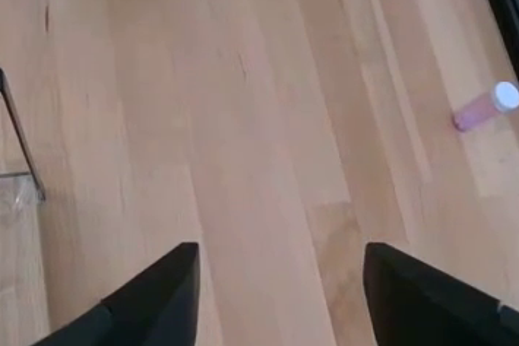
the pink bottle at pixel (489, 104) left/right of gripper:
Right
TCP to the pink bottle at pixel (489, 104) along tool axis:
34.4 cm
